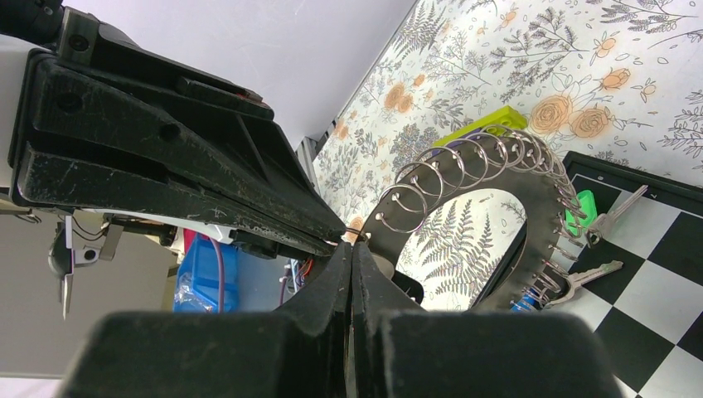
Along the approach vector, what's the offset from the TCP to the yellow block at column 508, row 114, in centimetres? 20
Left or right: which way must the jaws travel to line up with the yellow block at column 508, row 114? right
